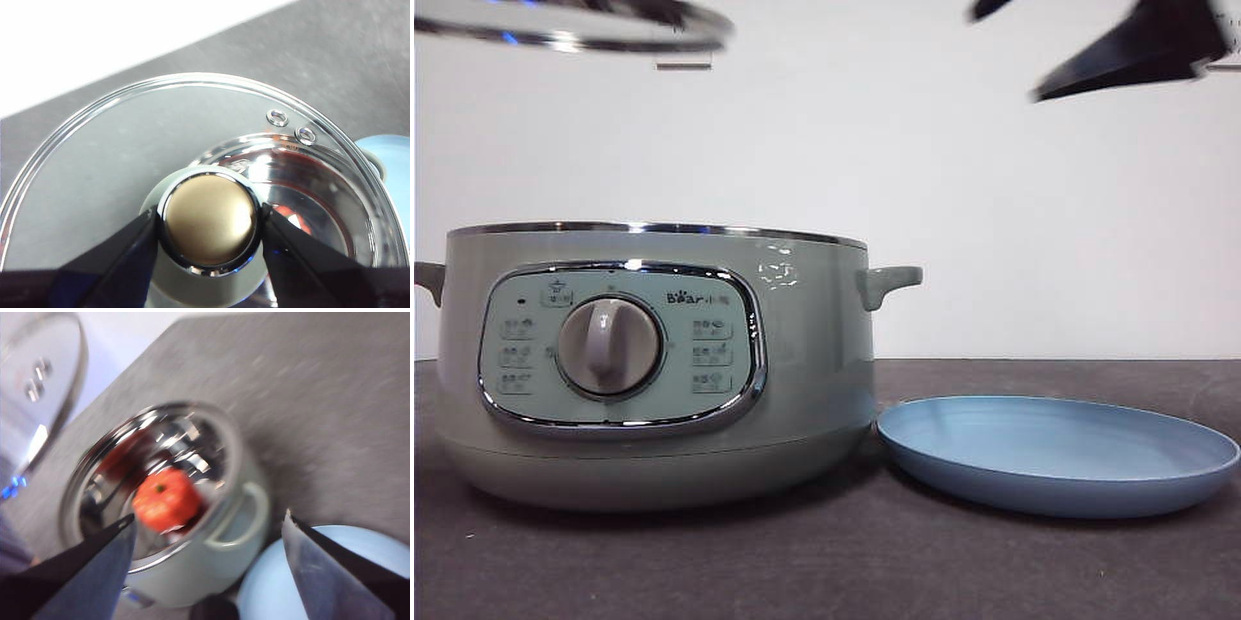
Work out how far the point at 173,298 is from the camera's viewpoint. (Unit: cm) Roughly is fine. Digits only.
12
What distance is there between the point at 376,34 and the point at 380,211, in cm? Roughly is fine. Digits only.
69
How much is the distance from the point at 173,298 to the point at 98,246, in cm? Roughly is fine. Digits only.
5
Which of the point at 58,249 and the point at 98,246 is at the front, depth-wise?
point at 98,246
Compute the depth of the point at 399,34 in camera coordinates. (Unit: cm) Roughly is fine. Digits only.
69
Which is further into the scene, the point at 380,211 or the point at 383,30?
point at 383,30
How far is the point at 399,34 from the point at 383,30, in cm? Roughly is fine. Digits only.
4
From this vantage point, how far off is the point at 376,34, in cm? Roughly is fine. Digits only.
70
